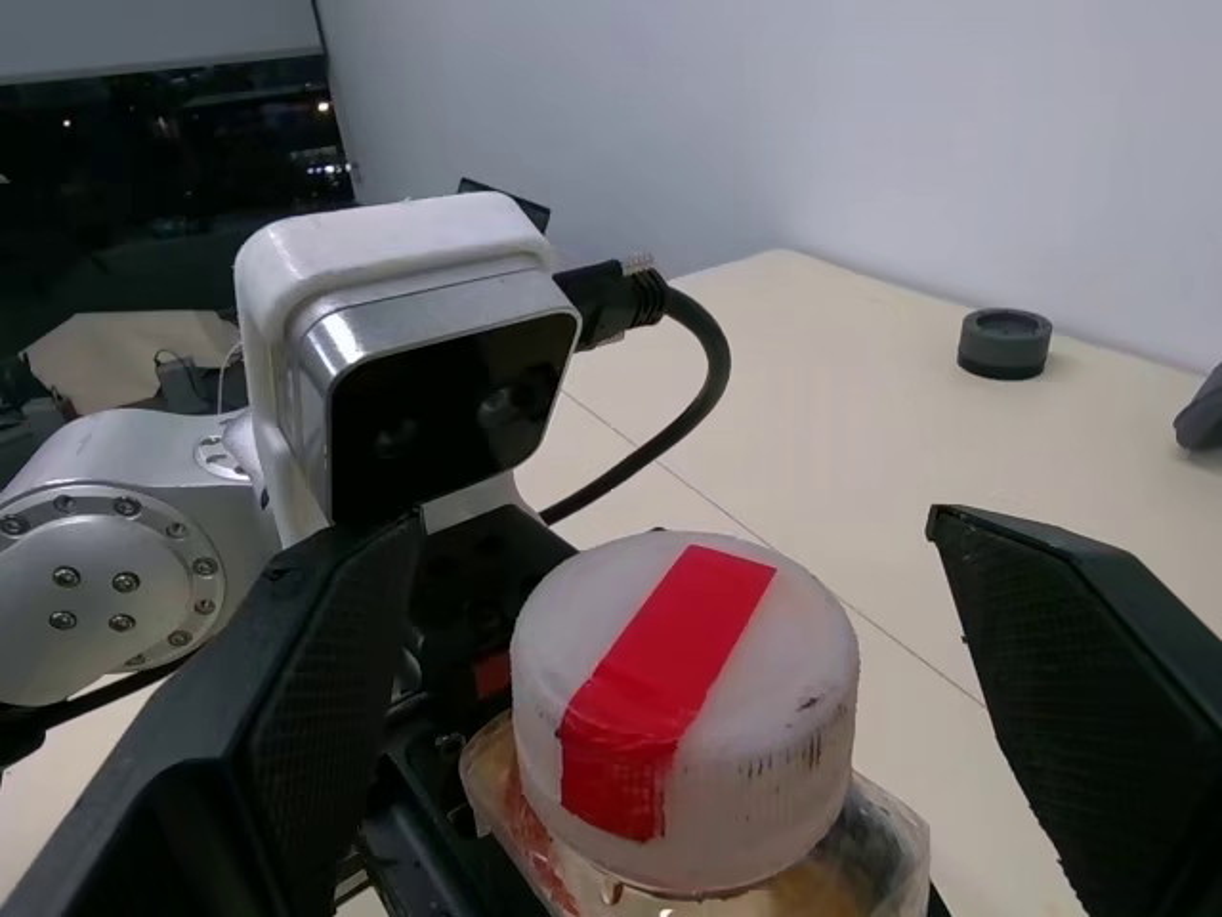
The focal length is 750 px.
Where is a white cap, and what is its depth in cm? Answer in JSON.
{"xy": [684, 663], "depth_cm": 8.2}
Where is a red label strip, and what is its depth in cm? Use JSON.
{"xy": [625, 721], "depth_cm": 7.6}
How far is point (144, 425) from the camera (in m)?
0.197
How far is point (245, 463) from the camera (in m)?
0.191
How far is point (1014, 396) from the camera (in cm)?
55.3
